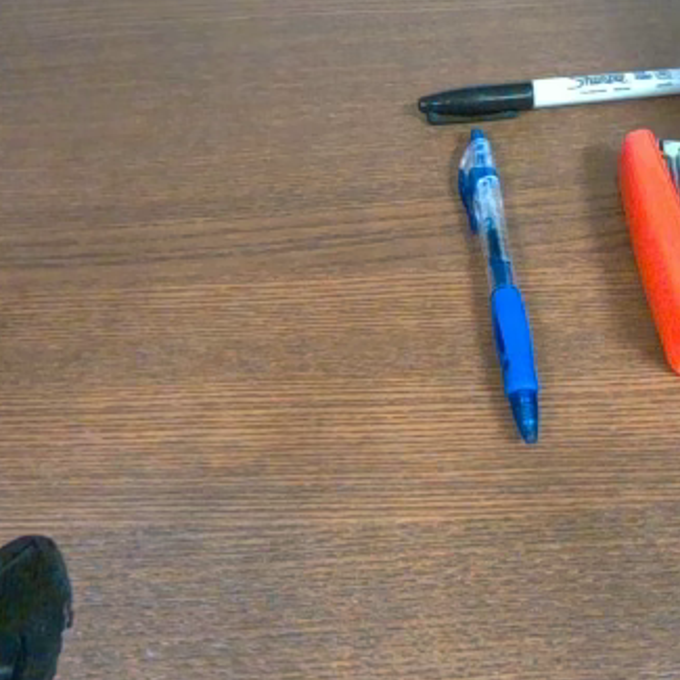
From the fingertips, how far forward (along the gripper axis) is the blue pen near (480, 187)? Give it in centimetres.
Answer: 19.7
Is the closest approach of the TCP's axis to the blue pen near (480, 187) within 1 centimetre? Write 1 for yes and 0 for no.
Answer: 0
